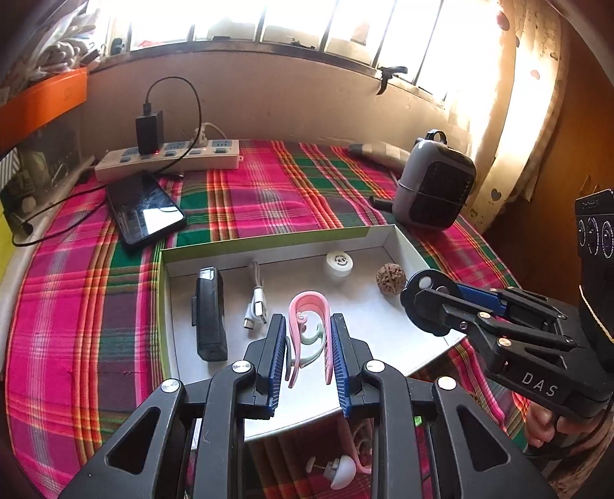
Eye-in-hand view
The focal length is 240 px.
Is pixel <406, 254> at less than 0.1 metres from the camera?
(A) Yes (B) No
B
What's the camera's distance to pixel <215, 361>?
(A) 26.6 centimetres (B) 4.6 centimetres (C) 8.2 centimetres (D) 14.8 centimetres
D
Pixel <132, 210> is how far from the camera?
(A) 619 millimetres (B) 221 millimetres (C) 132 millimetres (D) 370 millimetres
B
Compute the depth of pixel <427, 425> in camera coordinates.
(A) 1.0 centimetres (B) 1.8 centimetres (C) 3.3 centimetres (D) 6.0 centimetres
D
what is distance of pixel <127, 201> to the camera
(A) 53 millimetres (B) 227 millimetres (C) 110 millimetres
B
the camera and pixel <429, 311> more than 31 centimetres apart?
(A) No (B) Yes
A
